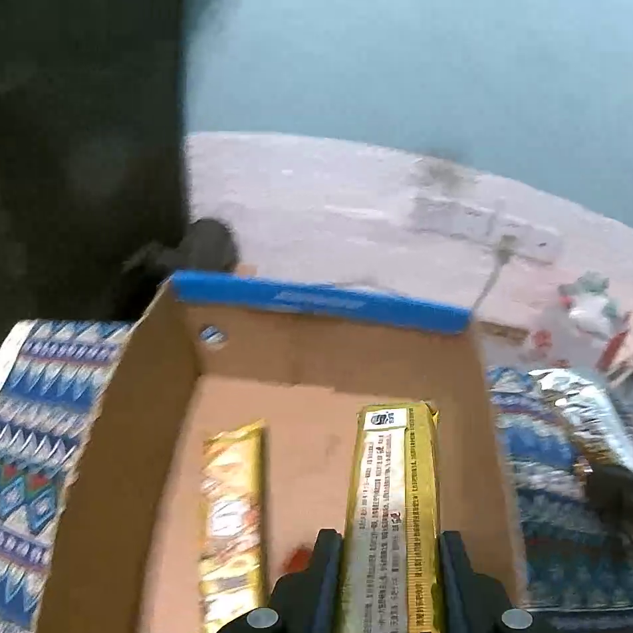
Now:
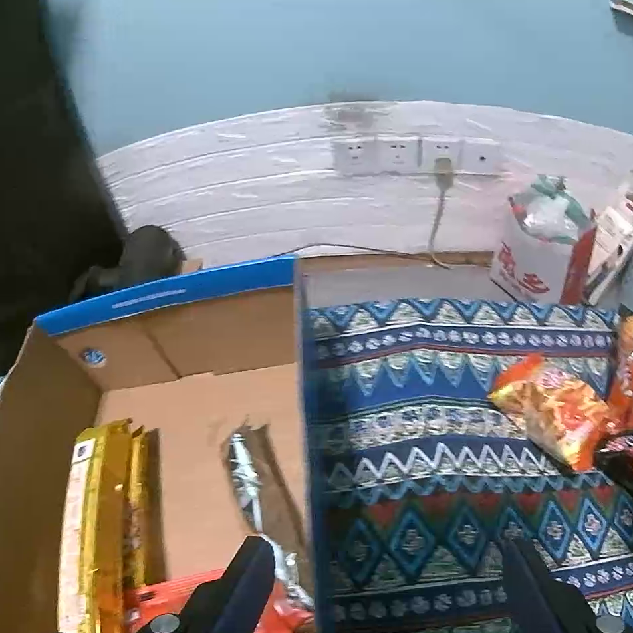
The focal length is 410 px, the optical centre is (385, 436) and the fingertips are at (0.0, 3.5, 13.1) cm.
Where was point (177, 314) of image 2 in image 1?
[329, 324]
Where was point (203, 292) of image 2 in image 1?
[377, 314]
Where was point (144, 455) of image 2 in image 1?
[257, 454]
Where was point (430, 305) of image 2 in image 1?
[529, 378]
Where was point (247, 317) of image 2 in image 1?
[397, 350]
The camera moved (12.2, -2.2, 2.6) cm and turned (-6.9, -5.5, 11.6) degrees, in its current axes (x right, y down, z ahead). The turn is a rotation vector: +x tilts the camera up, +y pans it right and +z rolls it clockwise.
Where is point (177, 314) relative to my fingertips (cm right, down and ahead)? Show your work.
In image 1: (329, 324)
Lens distortion: too large to triangulate
Depth by eye ~ 25.9 cm
Right of the camera ~ -15.1 cm
Down from the camera ~ -8.8 cm
From the fingertips = (right, down, depth) - fingertips = (-15.1, -8.8, 25.9) - (0.0, 3.5, 13.1) = (-15.1, -12.3, 12.8) cm
Between the fingers? no
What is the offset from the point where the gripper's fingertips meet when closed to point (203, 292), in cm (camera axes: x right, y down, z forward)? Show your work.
In image 1: (377, 314)
Lens distortion: too large to triangulate
Depth by eye ~ 24.5 cm
Right of the camera ~ -12.3 cm
Down from the camera ~ -9.7 cm
From the fingertips = (right, down, depth) - fingertips = (-12.3, -9.7, 24.5) - (0.0, 3.5, 13.1) = (-12.3, -13.2, 11.4) cm
Between the fingers? no
